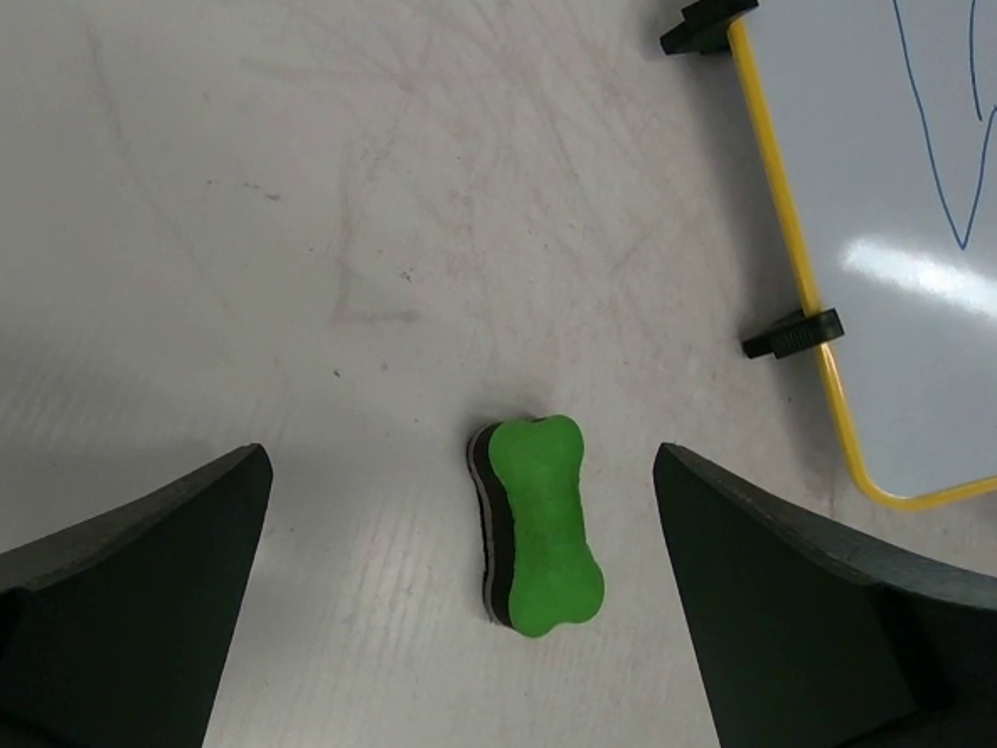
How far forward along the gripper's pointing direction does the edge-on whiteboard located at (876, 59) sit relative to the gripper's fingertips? ~19.9 cm.
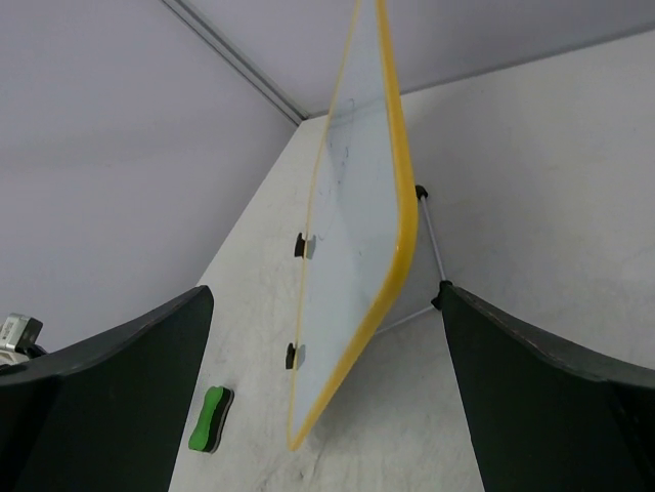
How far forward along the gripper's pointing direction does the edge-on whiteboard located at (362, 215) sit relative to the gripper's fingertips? ~5.9 cm.
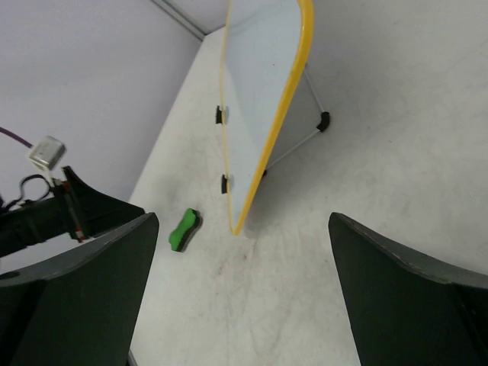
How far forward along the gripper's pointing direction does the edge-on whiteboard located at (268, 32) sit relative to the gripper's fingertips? ~16.2 cm.
